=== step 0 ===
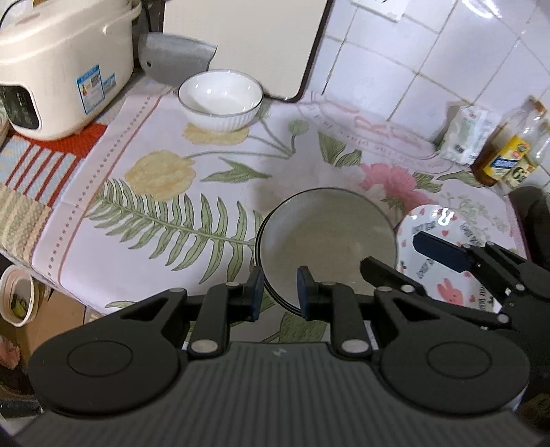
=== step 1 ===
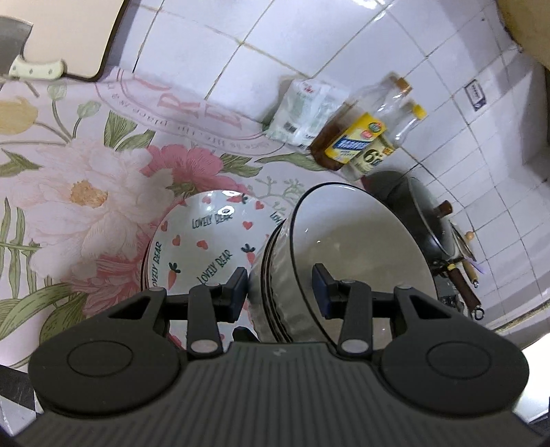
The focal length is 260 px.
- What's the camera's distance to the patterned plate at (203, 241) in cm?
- Depth: 27.6 centimeters.
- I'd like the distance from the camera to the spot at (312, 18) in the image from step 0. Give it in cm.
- Roughly 31.3 centimeters.
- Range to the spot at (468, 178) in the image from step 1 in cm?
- It's about 80.2 centimeters away.
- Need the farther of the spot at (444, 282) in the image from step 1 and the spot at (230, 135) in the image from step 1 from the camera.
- The spot at (444, 282) in the image from step 1, I'd say.
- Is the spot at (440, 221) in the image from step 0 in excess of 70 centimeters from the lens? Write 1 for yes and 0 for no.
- 0
